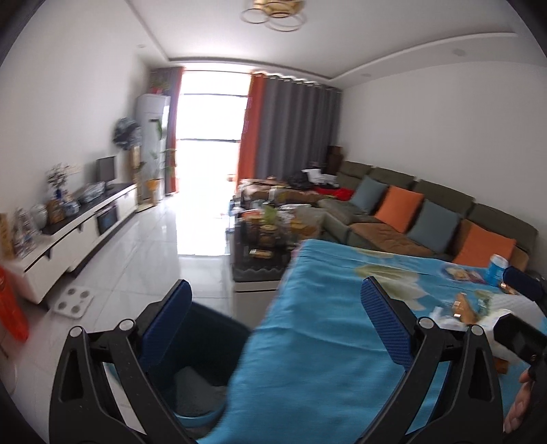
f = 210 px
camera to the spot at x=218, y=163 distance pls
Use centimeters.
~380.0 centimeters
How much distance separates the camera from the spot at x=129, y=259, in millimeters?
~1500 millimeters
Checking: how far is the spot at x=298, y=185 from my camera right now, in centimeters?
~285.9 centimeters
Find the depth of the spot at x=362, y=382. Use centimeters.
~16.0 centimeters
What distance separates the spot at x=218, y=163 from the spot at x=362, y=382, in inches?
~159.0 inches
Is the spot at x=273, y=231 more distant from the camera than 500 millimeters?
Yes
